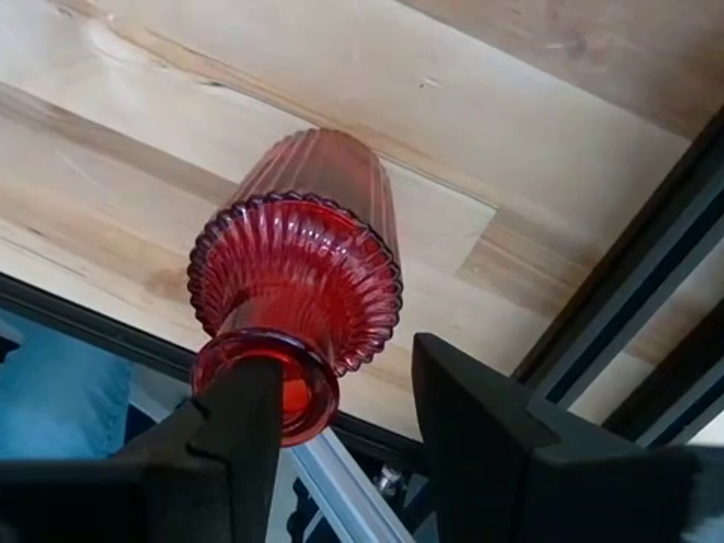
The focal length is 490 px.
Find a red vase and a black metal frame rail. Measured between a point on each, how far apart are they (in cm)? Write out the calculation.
Red vase: at (294, 269), depth ≈ 12.4 cm
Black metal frame rail: at (720, 178), depth ≈ 17.3 cm
Offset across the image ≈ 15.4 cm
Depth offset = 17.3 − 12.4 = 4.9 cm
Straight-line distance = √(offset across the image² + depth offset²) = √(15.4² + 4.9²) = 16.2 cm
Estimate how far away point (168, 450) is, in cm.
5.9
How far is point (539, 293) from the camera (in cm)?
22.0
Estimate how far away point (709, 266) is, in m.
0.199
